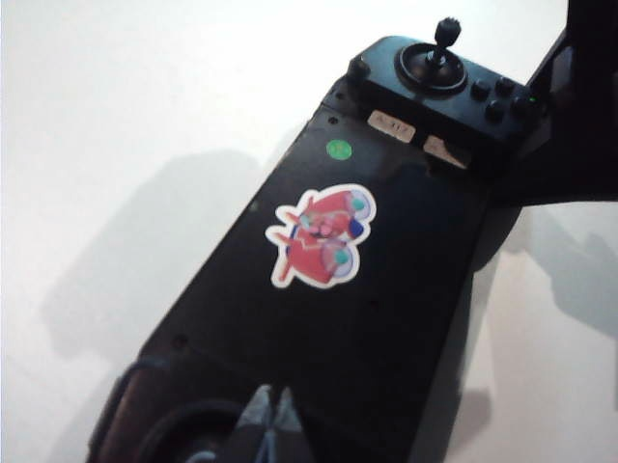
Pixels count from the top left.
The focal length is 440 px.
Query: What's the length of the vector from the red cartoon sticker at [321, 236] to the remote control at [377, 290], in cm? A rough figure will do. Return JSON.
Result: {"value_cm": 3}
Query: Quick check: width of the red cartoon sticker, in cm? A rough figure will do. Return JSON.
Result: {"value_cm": 4}
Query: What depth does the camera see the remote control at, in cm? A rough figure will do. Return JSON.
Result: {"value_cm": 14}
